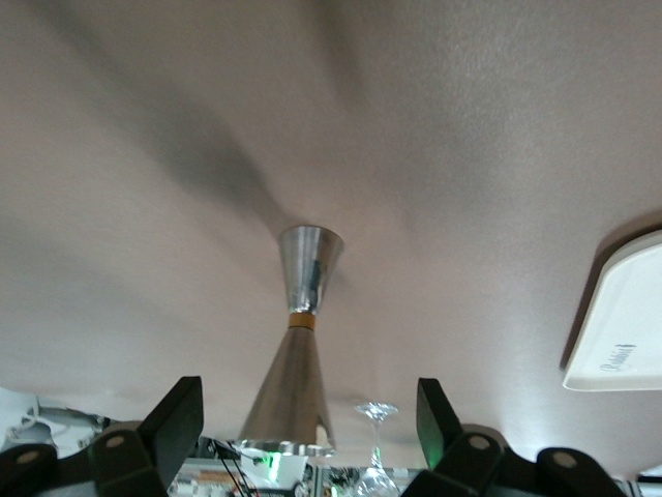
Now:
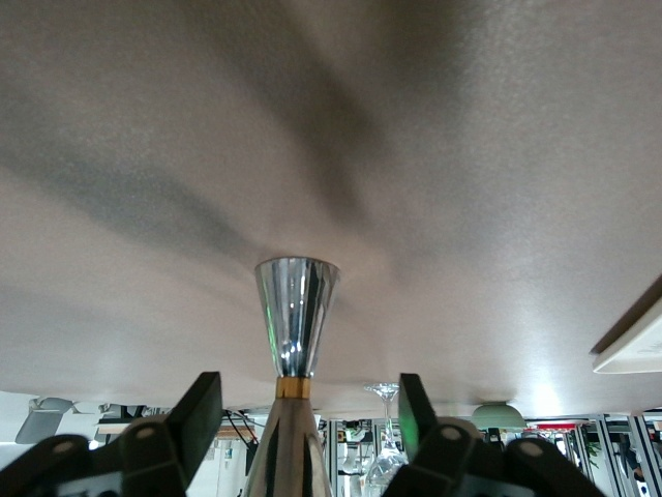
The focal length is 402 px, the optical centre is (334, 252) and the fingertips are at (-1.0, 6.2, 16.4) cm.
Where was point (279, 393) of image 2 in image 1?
[291, 325]
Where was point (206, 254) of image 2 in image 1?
[237, 209]
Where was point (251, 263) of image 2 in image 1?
[276, 229]
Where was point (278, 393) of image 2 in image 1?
[290, 325]
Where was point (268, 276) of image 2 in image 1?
[288, 243]
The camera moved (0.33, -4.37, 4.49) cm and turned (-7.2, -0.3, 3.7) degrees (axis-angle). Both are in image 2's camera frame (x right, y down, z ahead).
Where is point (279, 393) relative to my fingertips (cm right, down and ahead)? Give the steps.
In image 1: (291, 325)
Lens distortion: small
Without the rotation = (291, 325) rotated by (7.2, 0.3, -3.7) degrees = (297, 276)
Shift in y = 276 − 393 = -117 px
Pixels from centre = 276 − 252 = 24 px
Depth = (focal length × move down − pixels from centre × move ahead) / shift = (402 × (-4.37) − 24 × 4.49) / (-117) = (-1756.74 − 107.76) / (-117) = -1864.5 / (-117) = 15.9 cm
Right of the camera = (x − centre x) × depth / focal length = (279 − 334) × 15.9 / 402 = -2.2 cm
Down from the camera = (y − centre y) × depth / focal length = (393 − 252) × 15.9 / 402 = 5.6 cm
From the fingertips = (right, down, depth) − fingertips = (-2.2, 5.6, 15.9) − (-1.0, 6.2, 16.4) = (-1.2, -0.6, -0.5) cm
Between the fingers? yes
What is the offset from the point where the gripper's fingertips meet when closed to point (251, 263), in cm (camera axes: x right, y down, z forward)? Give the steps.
In image 1: (276, 229)
Lens distortion: small
Without the rotation = (276, 229) rotated by (7.2, 0.3, -3.7) degrees = (274, 182)
Shift in y = 182 − 263 = -81 px
Pixels from centre = 182 − 252 = -70 px
Depth = (focal length × move down − pixels from centre × move ahead) / shift = (402 × (-4.37) − (-70) × 4.49) / (-81) = (-1756.74 − (-314.3)) / (-81) = -1442.44 / (-81) = 17.8 cm
Right of the camera = (x − centre x) × depth / focal length = (251 − 334) × 17.8 / 402 = -3.7 cm
Down from the camera = (y − centre y) × depth / focal length = (263 − 252) × 17.8 / 402 = 0.5 cm
From the fingertips = (right, down, depth) − fingertips = (-3.7, 0.5, 17.8) − (-1.0, 6.2, 16.4) = (-2.7, -5.7, 1.4) cm
Between the fingers? no
